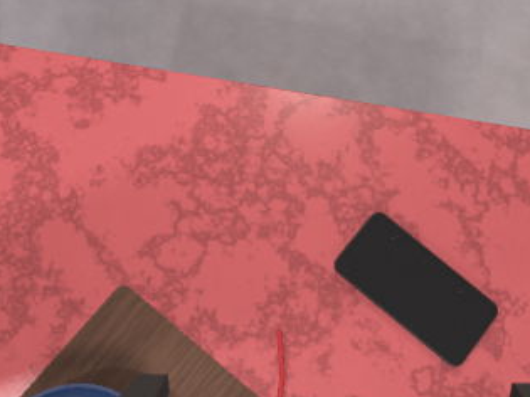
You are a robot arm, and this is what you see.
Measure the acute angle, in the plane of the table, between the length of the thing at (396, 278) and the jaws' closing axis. 38 degrees
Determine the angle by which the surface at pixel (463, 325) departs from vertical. 90 degrees
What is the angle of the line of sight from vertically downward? 12 degrees
